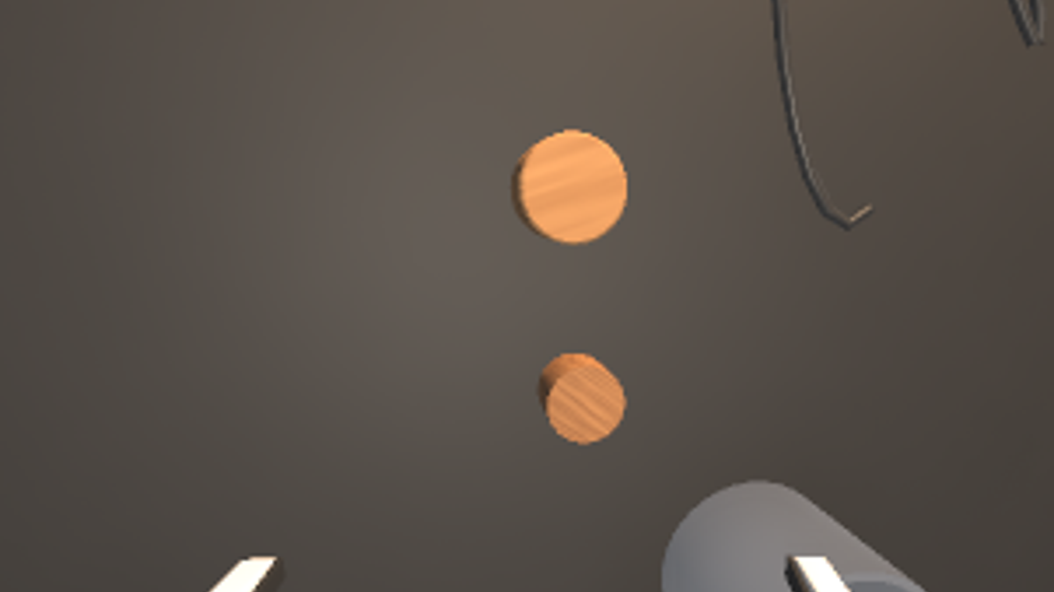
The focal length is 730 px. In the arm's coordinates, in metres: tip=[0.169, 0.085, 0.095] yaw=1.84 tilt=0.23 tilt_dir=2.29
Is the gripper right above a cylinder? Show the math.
Cylinder: pixel (579, 397)
Where the gripper would land: (488, 403)
Offset right in the image ≈ 0.031 m
Offset up in the image ≈ 0.007 m
Image right, in the arm's axes = (cos(yaw), sin(yaw)) = (cos(1.84), sin(1.84)) = (-0.266, 0.964)
Image up, in the arm's axes = (-sin(yaw), cos(yaw)) = (-0.964, -0.266)
Move = offset right · image right + offset up · image up = 0.031 · (-0.266, 0.964) + 0.007 · (-0.964, -0.266) = (-0.015, 0.028) m
Goal = tip + move = (0.169, 0.085) + (-0.015, 0.028) = (0.154, 0.113) m
Distance to move = √((-0.015)² + 0.028²) = 0.032 m
Lined up (within 0.02 m)? 0.032 ≥ 0.02, so no
